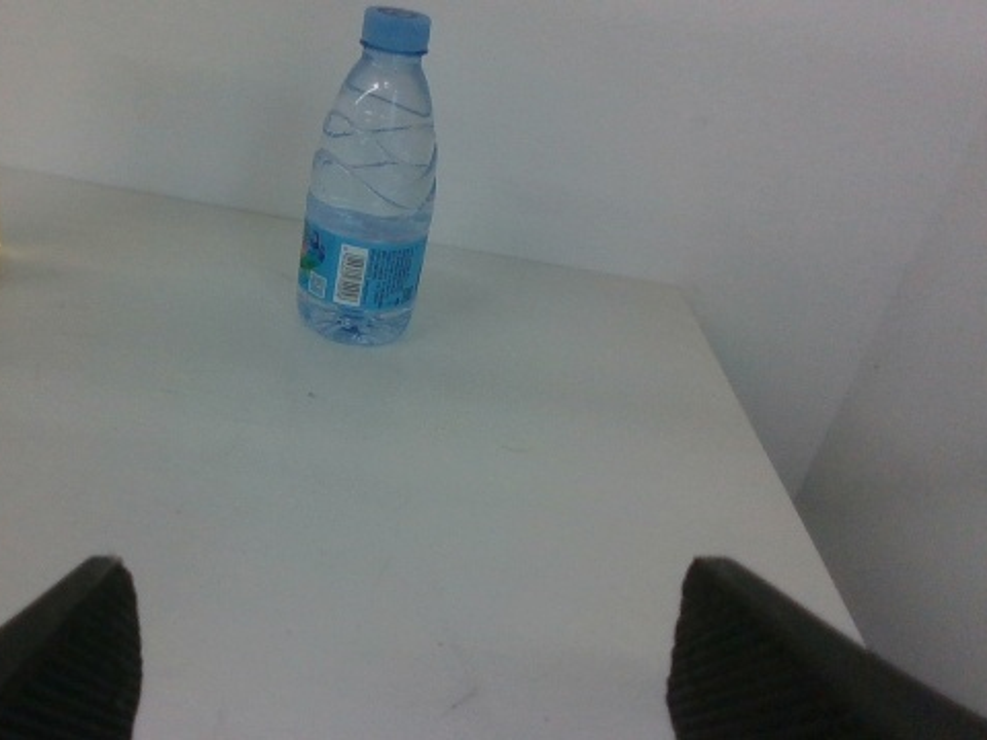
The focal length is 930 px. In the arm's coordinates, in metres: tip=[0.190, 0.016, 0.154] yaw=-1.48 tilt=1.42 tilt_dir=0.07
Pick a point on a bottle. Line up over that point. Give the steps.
Bottle: pixel (375, 161)
Where the gripper would land: below the picture
Gap right in the picture ~ 0.004 m
Gap up in the picture ~ 0.349 m
Picture right, in the arm's axes = (cos(yaw), sin(yaw)) = (cos(-1.48), sin(-1.48)) = (0.091, -0.996)
Picture up, in the arm's axes = (-sin(yaw), cos(yaw)) = (0.996, 0.091)
Move = gap right * picture right + gap up * picture up = 0.004 * (0.091, -0.996) + 0.349 * (0.996, 0.091) = (0.348, 0.028) m
Target = tip + move = (0.190, 0.016) + (0.348, 0.028) = (0.538, 0.044) m
Length of the move = sqrt(0.348**2 + 0.028**2) = 0.349 m
Lined up to begin with (within 0.02 m)? 0.349 >= 0.02, so no
